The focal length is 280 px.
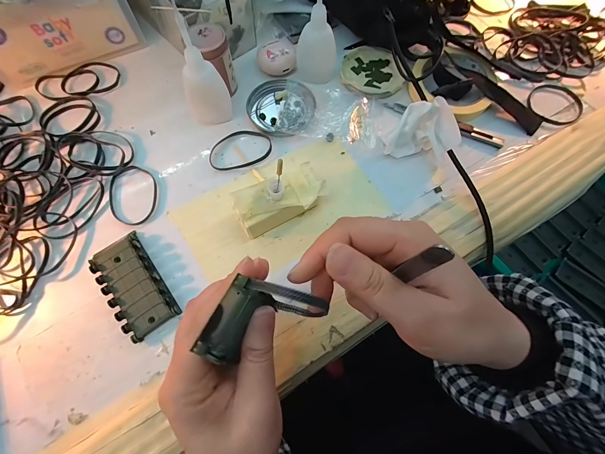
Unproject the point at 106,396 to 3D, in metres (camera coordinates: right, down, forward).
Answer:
(-0.159, 0.138, 0.227)

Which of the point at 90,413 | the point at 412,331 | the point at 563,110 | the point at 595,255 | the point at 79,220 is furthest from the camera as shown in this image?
the point at 595,255

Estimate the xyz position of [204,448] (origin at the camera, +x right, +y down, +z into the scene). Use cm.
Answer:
(-5.2, 11.7, 14.8)

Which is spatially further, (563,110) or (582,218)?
(582,218)

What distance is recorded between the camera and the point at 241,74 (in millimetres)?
355

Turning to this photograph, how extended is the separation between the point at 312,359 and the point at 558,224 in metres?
0.56

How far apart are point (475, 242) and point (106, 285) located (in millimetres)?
347

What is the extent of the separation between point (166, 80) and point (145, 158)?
0.374ft

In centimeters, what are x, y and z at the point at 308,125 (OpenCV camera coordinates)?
(0.6, -11.4, 31.4)

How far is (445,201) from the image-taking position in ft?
0.95

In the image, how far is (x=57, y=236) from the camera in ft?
0.90

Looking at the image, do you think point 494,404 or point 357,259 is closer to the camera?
point 357,259

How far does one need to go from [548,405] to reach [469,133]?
0.27 metres

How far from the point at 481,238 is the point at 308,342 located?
19.7cm

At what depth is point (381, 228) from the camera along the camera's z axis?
154 millimetres

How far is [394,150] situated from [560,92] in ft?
0.78

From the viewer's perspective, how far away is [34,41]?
311 mm

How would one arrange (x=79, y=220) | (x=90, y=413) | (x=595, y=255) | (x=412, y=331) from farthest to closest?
(x=595, y=255) > (x=79, y=220) > (x=90, y=413) > (x=412, y=331)

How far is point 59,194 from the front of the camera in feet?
0.94

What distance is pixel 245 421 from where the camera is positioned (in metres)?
0.15

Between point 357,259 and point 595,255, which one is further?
point 595,255

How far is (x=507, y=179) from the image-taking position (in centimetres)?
29.3

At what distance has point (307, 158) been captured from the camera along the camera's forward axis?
30.7cm
